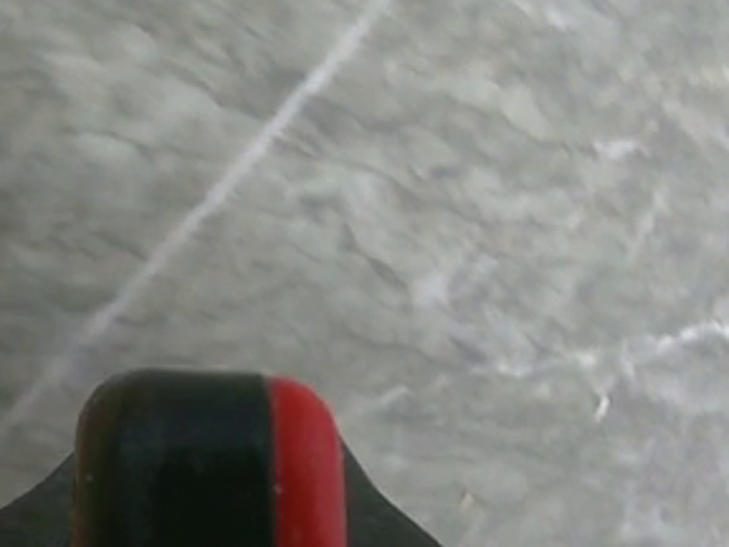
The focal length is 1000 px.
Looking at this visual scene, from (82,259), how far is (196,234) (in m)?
0.029

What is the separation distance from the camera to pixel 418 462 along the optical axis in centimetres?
29.3

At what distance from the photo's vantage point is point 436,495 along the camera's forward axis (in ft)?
0.984

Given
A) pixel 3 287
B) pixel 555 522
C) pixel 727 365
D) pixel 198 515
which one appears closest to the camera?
pixel 198 515

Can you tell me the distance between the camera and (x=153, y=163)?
22.6cm

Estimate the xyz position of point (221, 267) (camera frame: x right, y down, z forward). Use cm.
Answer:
(-3.5, -0.1, 24.2)

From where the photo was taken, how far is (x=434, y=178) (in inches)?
10.80

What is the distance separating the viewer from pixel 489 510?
0.314m

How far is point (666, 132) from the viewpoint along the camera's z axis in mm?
323

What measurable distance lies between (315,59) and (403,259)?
61 millimetres

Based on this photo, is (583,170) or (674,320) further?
(674,320)

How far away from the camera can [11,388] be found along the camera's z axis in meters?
0.218

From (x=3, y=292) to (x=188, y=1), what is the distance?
7.7cm

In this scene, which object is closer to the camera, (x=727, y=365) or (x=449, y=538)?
(x=449, y=538)

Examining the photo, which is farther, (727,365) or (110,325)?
(727,365)

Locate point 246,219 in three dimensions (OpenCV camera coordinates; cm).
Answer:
(-2.9, -1.3, 24.3)

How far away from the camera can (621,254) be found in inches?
12.72

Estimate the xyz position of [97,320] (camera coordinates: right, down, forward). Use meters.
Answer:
(-0.062, 0.011, 0.226)

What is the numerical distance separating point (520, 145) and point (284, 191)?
3.04 inches

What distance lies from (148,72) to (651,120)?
167 mm

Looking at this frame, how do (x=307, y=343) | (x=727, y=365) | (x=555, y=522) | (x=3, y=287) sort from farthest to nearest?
(x=727, y=365) > (x=555, y=522) > (x=307, y=343) > (x=3, y=287)

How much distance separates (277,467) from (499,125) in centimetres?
22.0

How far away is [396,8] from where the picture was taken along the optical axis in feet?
0.838
